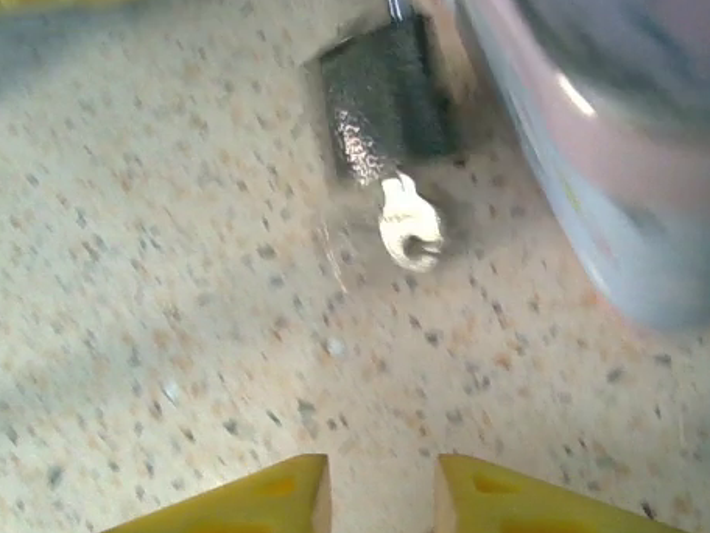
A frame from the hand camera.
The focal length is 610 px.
The real-world distance between the small silvery key at (411, 223) and pixel (128, 27) is approximately 12 cm.
The real-world distance between pixel (195, 25) and pixel (218, 180) is approximately 6 cm.
The real-world distance between pixel (450, 312) and pixel (86, 197) is approximately 11 cm.
The real-world distance between pixel (312, 225) and pixel (595, 331) is approximately 7 cm.
The camera depth at the small silvery key at (411, 223) is 13 cm.
